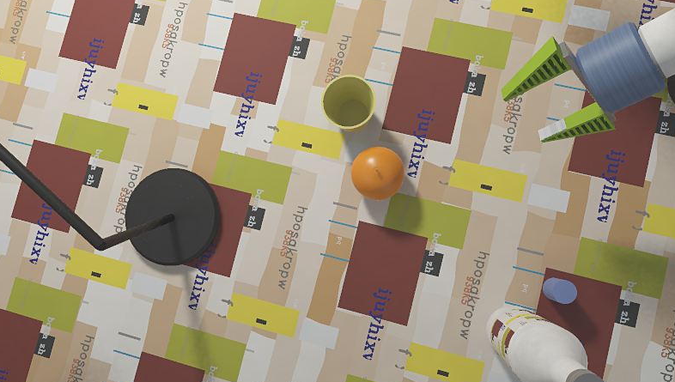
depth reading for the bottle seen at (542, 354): 54.3cm
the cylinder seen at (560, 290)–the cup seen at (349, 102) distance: 40.4cm
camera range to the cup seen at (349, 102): 81.2cm
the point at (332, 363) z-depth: 78.1cm
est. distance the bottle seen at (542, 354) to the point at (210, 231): 49.1cm
